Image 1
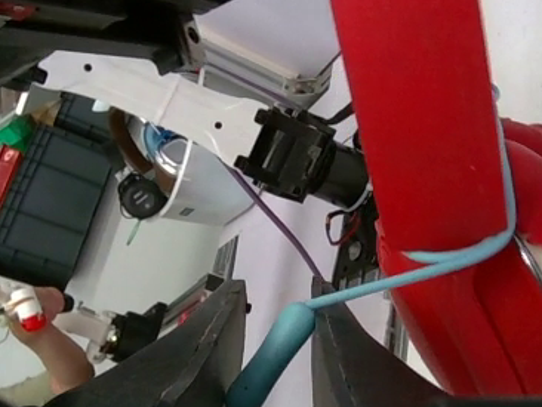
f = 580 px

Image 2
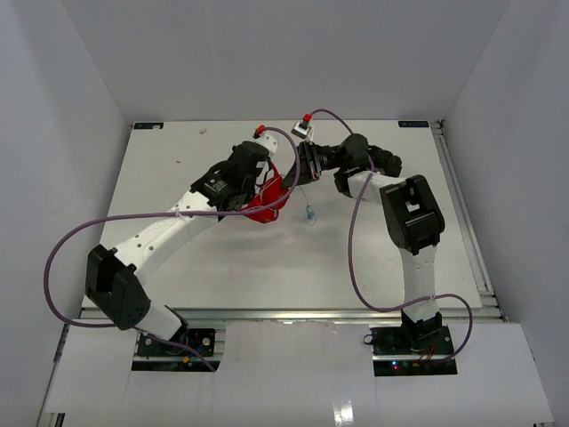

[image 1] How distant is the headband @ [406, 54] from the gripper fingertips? About 7.3cm
